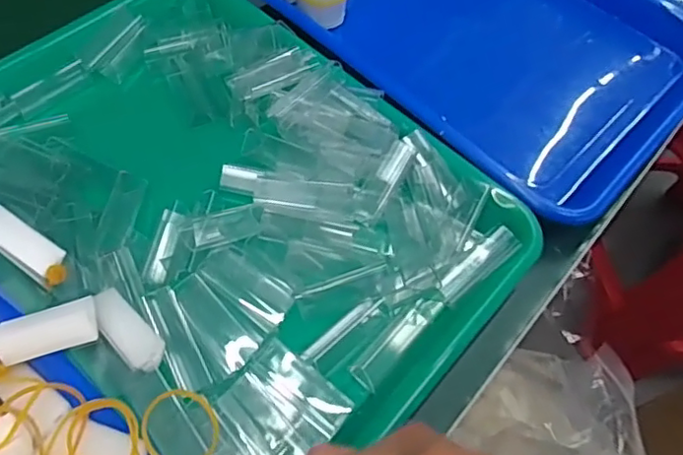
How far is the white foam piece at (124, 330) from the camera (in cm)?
29.1
